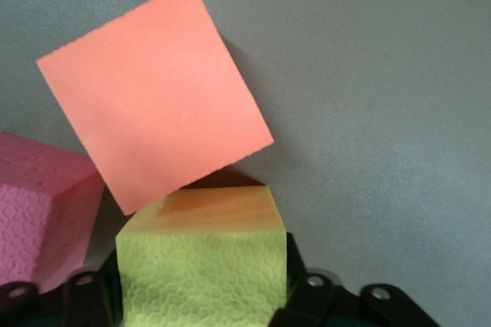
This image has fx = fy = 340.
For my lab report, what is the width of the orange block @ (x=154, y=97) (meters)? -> ~0.059 m
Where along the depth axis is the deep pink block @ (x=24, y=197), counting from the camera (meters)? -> ~0.118 m
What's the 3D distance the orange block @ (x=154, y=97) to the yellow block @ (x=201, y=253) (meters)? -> ~0.058 m
